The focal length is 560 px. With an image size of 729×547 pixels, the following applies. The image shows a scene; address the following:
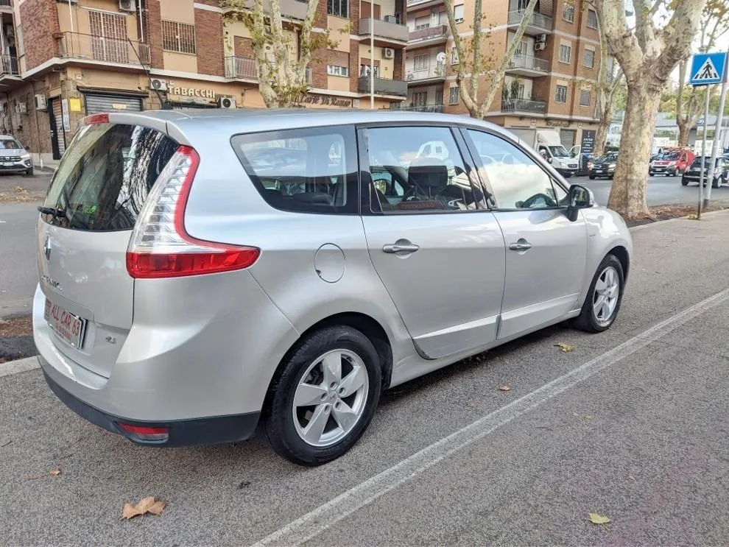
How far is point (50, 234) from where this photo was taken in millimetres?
2760

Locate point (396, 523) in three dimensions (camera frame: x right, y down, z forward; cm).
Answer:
(14, 107, 240)

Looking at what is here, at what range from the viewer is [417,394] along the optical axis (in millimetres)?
3623

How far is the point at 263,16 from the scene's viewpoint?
37.8 ft

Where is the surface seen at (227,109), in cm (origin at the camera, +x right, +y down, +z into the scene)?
(-76, -92, 312)

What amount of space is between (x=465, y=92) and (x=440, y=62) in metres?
28.8

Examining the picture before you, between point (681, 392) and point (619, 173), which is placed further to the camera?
point (619, 173)

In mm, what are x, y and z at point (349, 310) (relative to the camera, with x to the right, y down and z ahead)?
(-74, 180, 2734)

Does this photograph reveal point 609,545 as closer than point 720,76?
Yes

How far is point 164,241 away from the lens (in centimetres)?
225

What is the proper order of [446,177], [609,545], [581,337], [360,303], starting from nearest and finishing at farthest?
[609,545] → [360,303] → [446,177] → [581,337]

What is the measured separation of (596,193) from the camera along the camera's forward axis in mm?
20469

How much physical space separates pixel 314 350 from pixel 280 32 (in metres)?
10.0

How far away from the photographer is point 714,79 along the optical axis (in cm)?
1096

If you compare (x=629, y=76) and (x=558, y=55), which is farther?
(x=558, y=55)

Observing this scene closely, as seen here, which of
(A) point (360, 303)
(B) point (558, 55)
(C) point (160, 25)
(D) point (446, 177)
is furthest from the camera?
(B) point (558, 55)

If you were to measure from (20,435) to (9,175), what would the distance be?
23474mm

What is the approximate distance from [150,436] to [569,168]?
30.0 m

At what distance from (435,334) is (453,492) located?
3.19 feet

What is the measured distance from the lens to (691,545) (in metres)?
2.29

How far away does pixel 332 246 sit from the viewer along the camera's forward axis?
268 centimetres

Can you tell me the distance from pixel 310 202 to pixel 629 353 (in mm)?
3013

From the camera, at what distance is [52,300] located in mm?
2809
